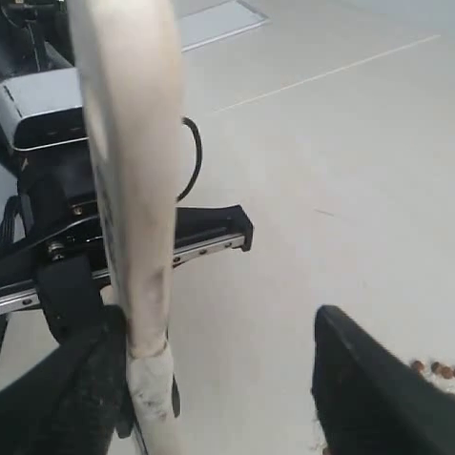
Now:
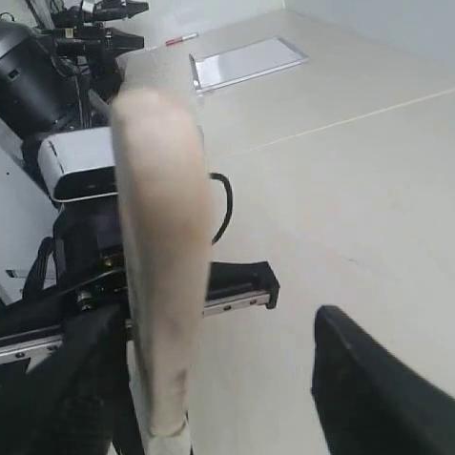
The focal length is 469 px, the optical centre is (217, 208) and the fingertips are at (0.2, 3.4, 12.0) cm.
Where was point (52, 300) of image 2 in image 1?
[23, 254]
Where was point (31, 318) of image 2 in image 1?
[3, 273]
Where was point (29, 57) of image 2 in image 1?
out of view
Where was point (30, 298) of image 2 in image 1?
out of view
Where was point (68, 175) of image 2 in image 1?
[26, 119]
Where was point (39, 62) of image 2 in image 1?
out of view
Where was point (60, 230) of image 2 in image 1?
[25, 184]
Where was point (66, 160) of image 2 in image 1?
[23, 104]
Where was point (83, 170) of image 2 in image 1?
[42, 113]
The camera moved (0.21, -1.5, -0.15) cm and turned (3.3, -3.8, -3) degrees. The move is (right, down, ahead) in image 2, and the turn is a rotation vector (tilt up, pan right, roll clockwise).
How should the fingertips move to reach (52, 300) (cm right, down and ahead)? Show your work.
Match in image 1: (23, 254)
Lens distortion: small
Without the rotation = (23, 254) rotated by (-3.3, 3.8, 3) degrees = (55, 271)
Disparity in y = 271 − 300 = -29 px
Pixels from centre = 271 − 208 = 63 px
Depth = (focal length × move down − pixels from centre × move ahead) ÷ disparity = (469 × (-1.5) − 63 × (-0.15)) ÷ (-29) = (-703.5 − (-9.45)) ÷ (-29) = -694.05 ÷ (-29) = 23.9 cm
Right of the camera = (x − centre x) × depth ÷ focal length = (52 − 217) × 23.9 ÷ 469 = -8.4 cm
Down from the camera = (y − centre y) × depth ÷ focal length = (300 − 208) × 23.9 ÷ 469 = 4.7 cm
Offset = (right, down, depth) − fingertips = (-8.4, 4.7, 23.9) − (0.2, 3.4, 12.0) = (-8.6, 1.3, 11.9) cm
Would the fingertips close on that exact spot? no
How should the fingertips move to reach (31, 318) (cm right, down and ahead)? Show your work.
Match in image 1: (3, 273)
Lens distortion: small
Without the rotation = (3, 273) rotated by (-3.3, 3.8, 3) degrees = (34, 288)
Disparity in y = 288 − 318 = -30 px
Pixels from centre = 288 − 208 = 80 px
Depth = (focal length × move down − pixels from centre × move ahead) ÷ disparity = (469 × (-1.5) − 80 × (-0.15)) ÷ (-30) = (-703.5 − (-12)) ÷ (-30) = -691.5 ÷ (-30) = 23.1 cm
Right of the camera = (x − centre x) × depth ÷ focal length = (31 − 217) × 23.1 ÷ 469 = -9.2 cm
Down from the camera = (y − centre y) × depth ÷ focal length = (318 − 208) × 23.1 ÷ 469 = 5.4 cm
Offset = (right, down, depth) − fingertips = (-9.2, 5.4, 23.1) − (0.2, 3.4, 12.0) = (-9.4, 2.0, 11.1) cm
Would the fingertips close on that exact spot? no
